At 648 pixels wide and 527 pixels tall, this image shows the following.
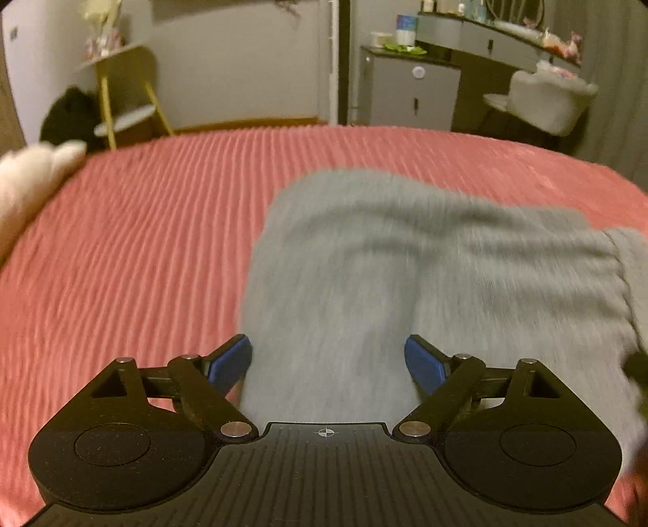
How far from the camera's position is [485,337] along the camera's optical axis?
148mm

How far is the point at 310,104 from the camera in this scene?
156.3cm

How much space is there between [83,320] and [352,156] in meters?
0.340

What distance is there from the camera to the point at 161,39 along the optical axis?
111.1cm

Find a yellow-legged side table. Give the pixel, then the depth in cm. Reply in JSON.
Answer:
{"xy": [129, 119], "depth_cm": 121.7}

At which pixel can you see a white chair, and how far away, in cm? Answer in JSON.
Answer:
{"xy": [546, 101], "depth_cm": 88.7}

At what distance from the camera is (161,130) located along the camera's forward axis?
4.802 feet

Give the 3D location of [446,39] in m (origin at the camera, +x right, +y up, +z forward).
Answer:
(0.505, 1.015, 0.959)

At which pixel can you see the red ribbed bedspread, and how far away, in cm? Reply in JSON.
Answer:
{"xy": [141, 243], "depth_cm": 24.8}

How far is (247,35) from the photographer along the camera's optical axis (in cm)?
120.9

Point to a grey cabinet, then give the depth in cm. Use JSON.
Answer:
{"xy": [409, 93], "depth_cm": 111.0}

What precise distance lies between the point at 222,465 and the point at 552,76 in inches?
58.13

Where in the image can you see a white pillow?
[28, 182]

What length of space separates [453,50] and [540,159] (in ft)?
3.232

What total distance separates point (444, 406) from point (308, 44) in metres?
1.769

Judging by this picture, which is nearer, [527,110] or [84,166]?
[84,166]

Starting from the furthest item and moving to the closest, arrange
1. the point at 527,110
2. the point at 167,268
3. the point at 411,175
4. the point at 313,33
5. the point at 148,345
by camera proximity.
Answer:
the point at 313,33, the point at 527,110, the point at 411,175, the point at 167,268, the point at 148,345

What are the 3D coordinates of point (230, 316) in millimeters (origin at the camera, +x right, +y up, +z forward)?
(-68, -30, 197)

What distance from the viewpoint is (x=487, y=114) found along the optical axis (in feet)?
3.981

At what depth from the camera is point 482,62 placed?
3.309ft

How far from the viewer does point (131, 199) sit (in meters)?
0.302

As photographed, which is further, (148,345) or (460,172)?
(460,172)
